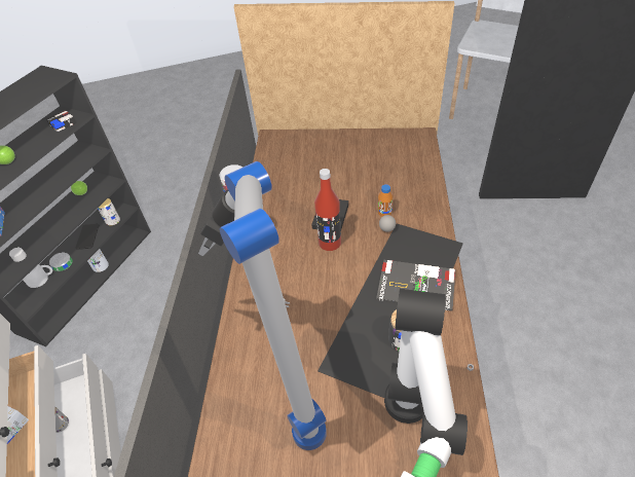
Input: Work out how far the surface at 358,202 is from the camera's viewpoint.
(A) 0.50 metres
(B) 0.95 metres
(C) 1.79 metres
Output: C
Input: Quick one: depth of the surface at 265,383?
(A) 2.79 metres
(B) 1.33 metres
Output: B
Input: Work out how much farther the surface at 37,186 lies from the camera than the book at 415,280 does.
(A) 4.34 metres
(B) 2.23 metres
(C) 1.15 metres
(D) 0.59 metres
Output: D
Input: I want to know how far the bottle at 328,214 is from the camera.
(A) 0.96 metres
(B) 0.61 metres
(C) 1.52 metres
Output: C
